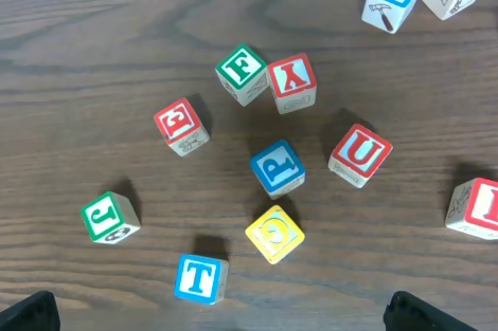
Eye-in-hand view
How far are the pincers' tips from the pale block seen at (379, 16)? 27.1 cm
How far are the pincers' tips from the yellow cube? 14.3 cm
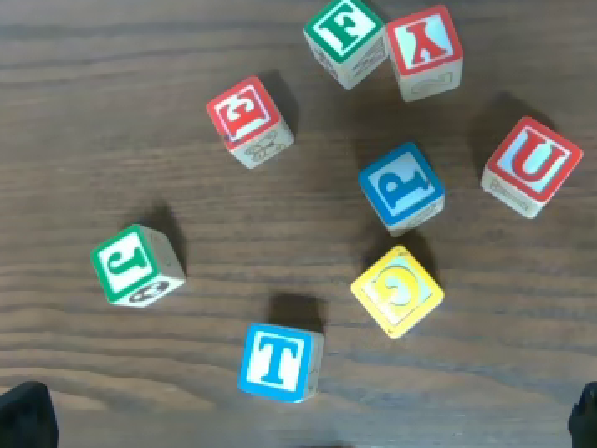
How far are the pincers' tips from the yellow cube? 14.4 cm
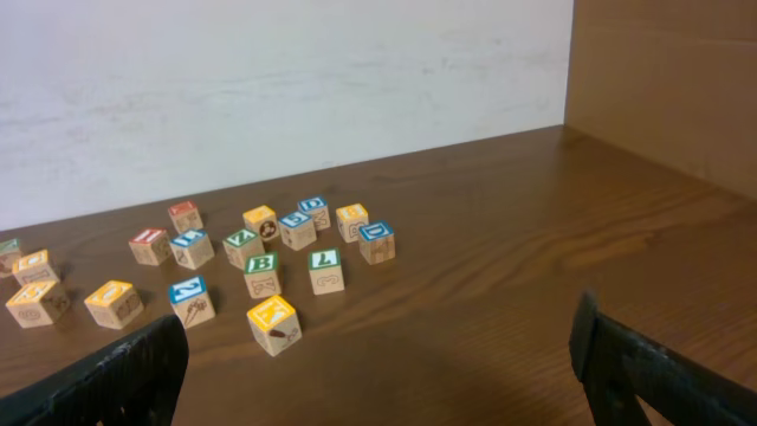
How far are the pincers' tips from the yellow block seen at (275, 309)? 23.4 cm
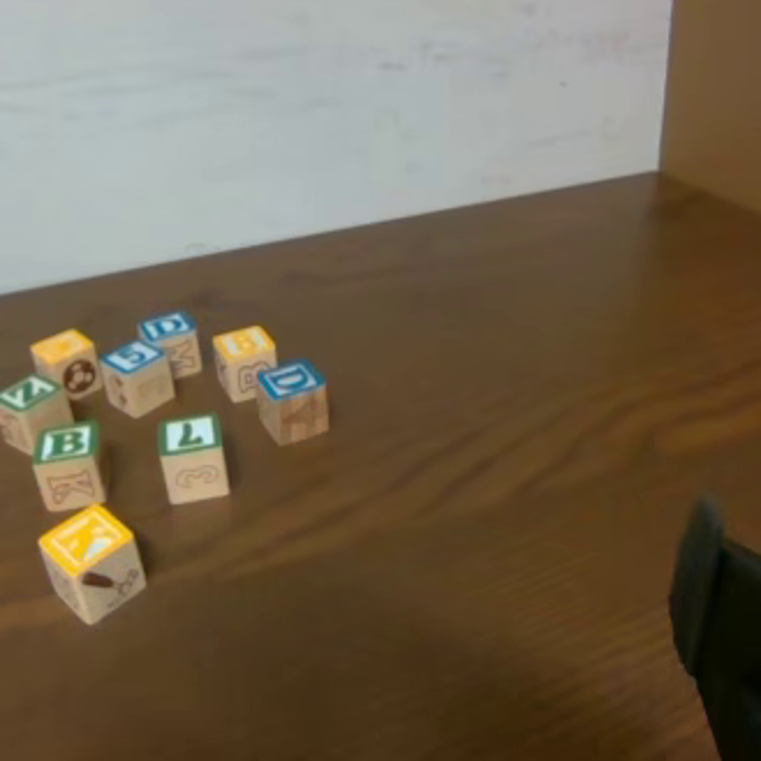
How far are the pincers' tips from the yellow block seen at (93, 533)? 23.4 cm
